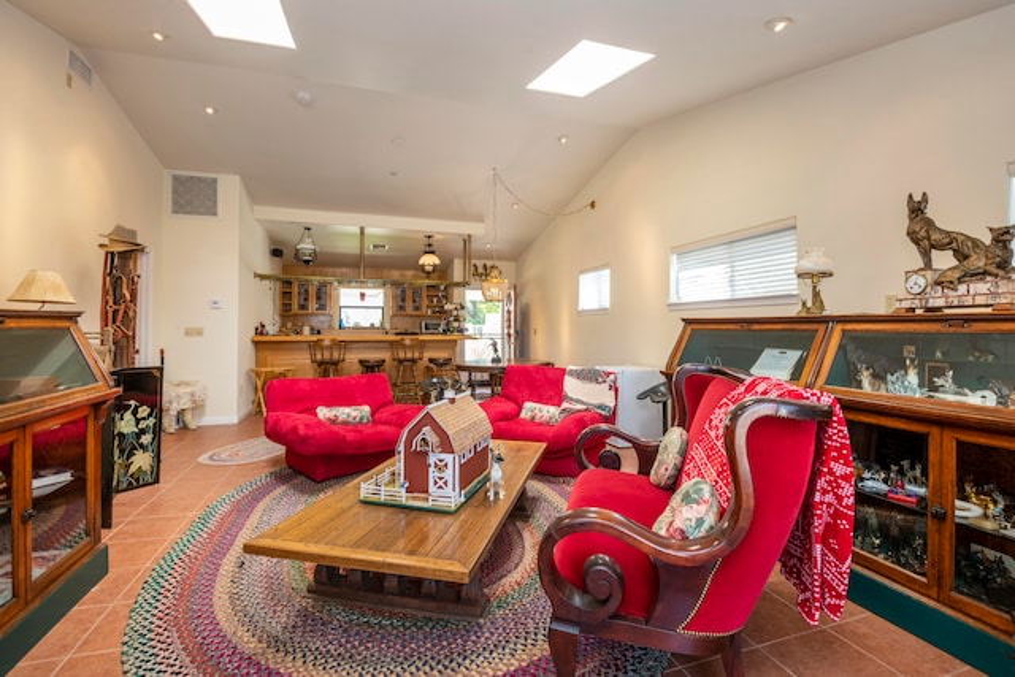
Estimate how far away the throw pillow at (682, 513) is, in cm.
134.1
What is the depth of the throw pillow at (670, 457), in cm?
206.2
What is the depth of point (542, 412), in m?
3.890
